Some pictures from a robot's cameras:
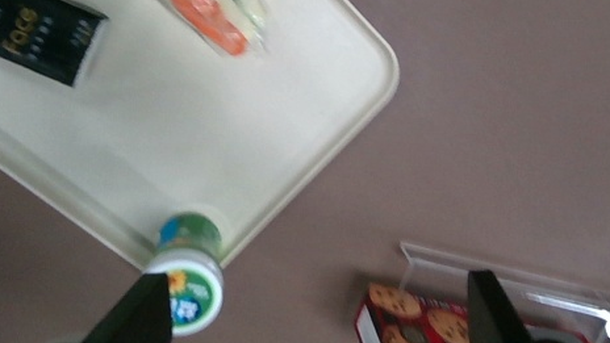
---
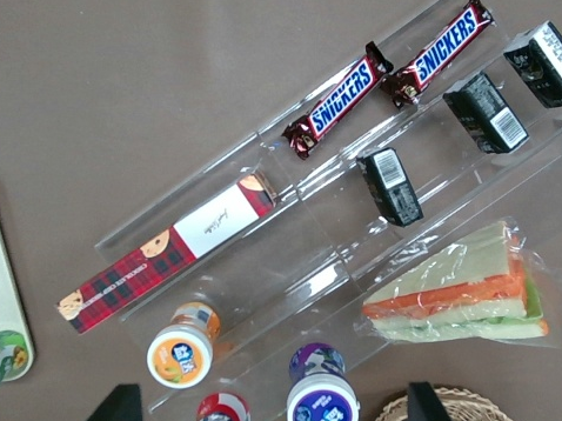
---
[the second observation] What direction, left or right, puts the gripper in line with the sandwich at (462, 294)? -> right
